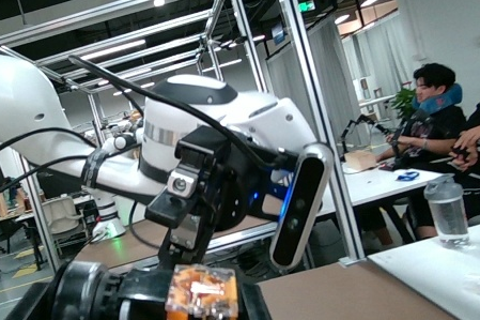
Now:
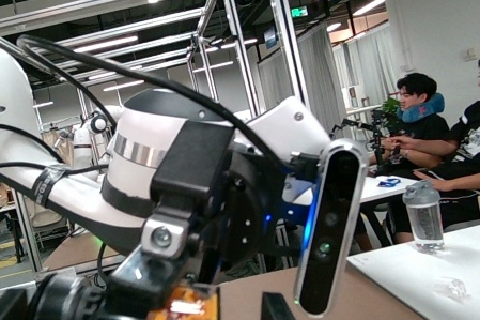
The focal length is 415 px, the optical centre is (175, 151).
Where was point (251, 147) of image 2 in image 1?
moved
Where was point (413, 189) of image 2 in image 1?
[434, 185]
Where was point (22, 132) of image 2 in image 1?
moved
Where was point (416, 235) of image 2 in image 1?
[440, 231]
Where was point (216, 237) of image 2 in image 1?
moved
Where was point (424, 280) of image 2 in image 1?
[451, 277]
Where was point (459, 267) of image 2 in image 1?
out of view
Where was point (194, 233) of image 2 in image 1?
moved
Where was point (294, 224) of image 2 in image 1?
moved
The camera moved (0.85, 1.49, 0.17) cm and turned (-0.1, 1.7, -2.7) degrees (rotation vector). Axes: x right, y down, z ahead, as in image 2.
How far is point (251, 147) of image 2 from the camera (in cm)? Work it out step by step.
Same point in image 1: it moved, so can't triangulate
Depth ≈ 24.8 cm
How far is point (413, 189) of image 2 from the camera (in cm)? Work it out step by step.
Same point in image 1: (434, 185)
Lens distortion: small
Without the rotation = (434, 185) rotated by (0.1, -1.7, 2.7) degrees = (415, 195)
Shift in y = 195 - 189 = 6 px, too small to triangulate
Depth ≈ 109.1 cm
